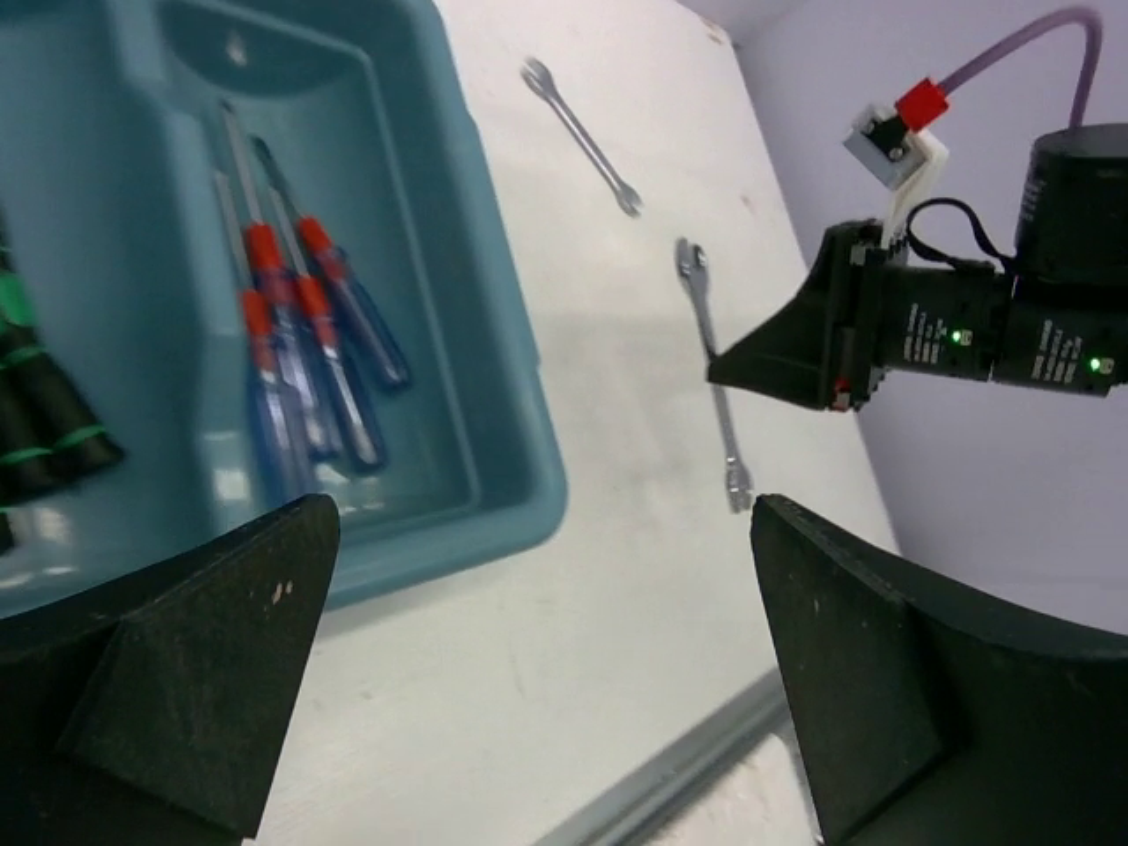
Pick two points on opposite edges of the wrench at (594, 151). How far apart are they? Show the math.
True size ≈ 15.1 cm
Endpoints: (525, 60), (639, 210)
Size in pixels = √((639 - 525)² + (210 - 60)²) = 188 px
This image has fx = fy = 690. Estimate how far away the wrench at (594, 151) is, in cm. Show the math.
Distance from the camera = focal length · true size / size in pixels = 690 · 15.1 / 188 = 55.4 cm
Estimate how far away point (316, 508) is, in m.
0.139
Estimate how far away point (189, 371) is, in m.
0.253
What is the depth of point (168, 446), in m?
0.266
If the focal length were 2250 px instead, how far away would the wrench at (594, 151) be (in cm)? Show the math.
Distance from the camera = focal length · true size / size in pixels = 2250 · 15.1 / 188 = 180.7 cm
